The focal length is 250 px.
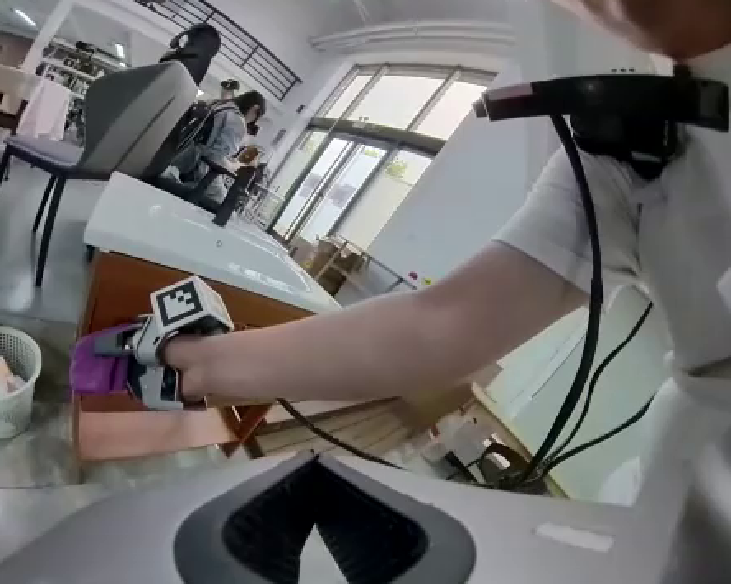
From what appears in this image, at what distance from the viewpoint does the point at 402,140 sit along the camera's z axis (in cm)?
391.9

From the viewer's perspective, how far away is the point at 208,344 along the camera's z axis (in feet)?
0.777

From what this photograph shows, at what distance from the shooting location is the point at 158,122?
591 mm

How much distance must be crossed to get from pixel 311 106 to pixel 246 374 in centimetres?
671.5

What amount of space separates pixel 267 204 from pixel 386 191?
275.8 centimetres

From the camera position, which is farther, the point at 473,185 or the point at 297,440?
the point at 473,185

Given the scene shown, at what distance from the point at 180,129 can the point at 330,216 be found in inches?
143.71

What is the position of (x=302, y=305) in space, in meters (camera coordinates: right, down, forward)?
(-0.143, 0.028, 0.554)

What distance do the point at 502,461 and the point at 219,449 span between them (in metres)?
2.018

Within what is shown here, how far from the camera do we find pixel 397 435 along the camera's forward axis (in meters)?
1.831

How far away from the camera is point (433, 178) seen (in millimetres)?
3177

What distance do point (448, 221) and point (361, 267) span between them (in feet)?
3.872

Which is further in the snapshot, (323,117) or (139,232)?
(323,117)

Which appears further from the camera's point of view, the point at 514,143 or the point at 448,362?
the point at 514,143

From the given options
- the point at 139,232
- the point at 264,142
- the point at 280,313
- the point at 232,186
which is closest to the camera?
the point at 139,232

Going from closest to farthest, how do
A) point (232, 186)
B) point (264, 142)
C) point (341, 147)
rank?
point (232, 186) < point (341, 147) < point (264, 142)

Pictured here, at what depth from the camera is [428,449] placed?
202.7 cm

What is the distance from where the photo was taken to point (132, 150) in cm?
56.6

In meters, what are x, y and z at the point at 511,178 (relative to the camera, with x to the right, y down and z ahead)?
(1.703, -1.335, 2.738)

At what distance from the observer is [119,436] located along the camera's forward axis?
17.05 inches

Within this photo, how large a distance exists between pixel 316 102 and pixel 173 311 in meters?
6.739

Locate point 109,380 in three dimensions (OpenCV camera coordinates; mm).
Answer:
(-326, 104, 203)

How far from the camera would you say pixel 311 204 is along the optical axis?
15.045 ft
